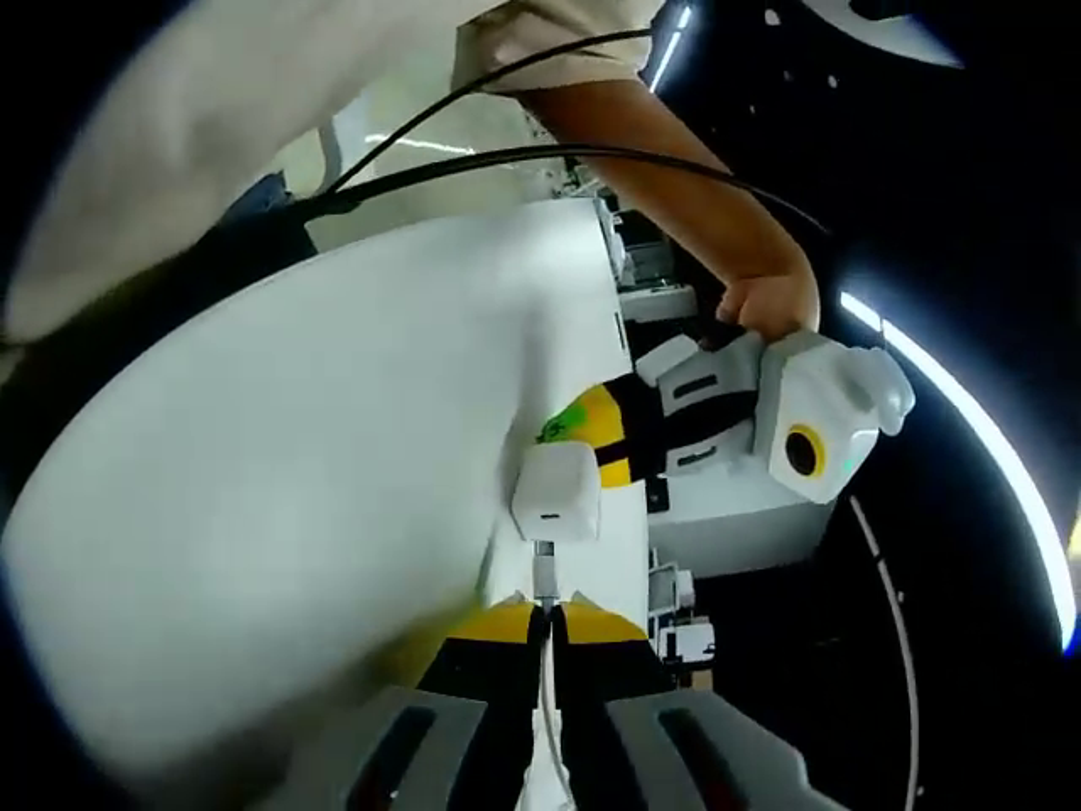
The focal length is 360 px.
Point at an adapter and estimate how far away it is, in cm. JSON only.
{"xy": [556, 492], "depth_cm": 14.8}
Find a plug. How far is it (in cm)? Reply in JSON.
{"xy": [543, 571], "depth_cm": 12.4}
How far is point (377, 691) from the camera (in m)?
0.065
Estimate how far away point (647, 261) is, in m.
4.846
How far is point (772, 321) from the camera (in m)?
0.159
